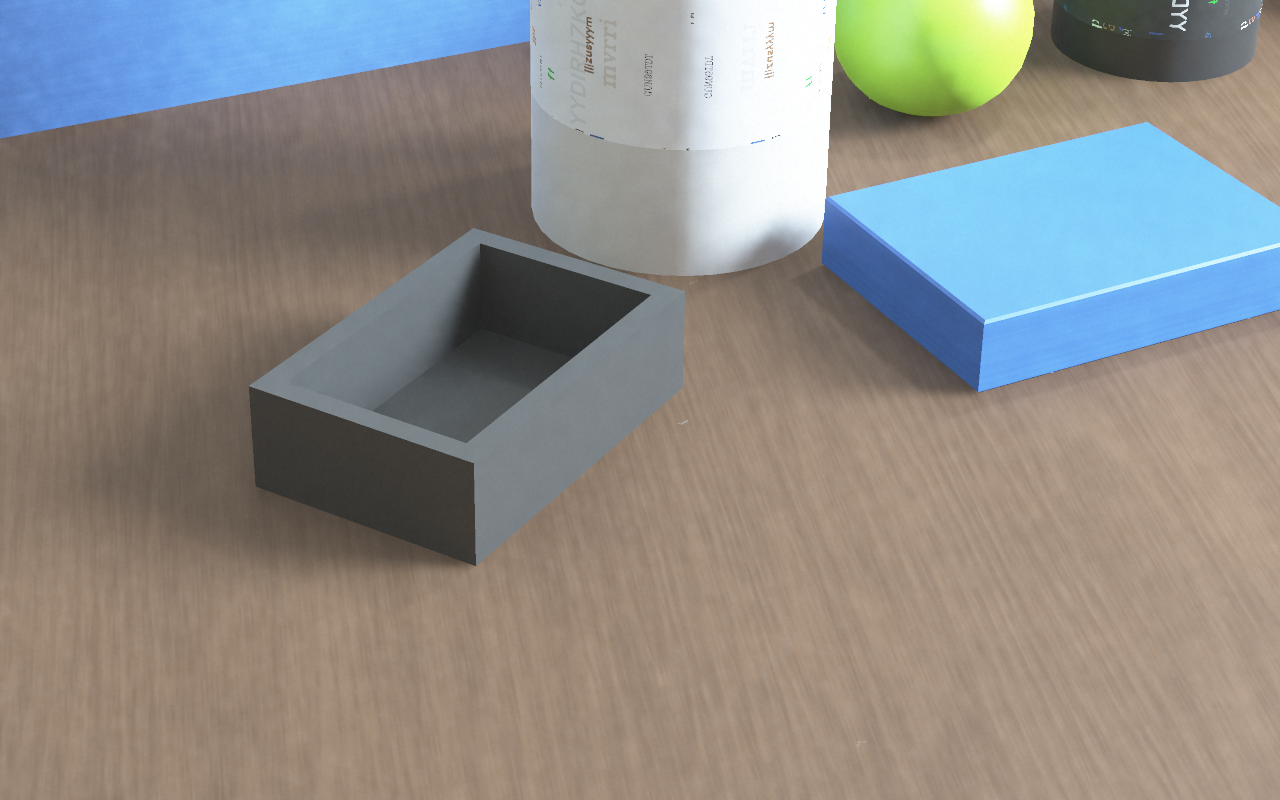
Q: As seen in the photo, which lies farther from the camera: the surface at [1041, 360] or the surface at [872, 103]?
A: The surface at [872, 103]
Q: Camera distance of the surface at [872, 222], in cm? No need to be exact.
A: Around 79 cm
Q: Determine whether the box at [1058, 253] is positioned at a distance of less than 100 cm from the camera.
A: Yes
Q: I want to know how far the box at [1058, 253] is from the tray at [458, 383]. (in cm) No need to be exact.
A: Around 17 cm
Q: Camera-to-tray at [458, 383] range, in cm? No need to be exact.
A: Around 75 cm
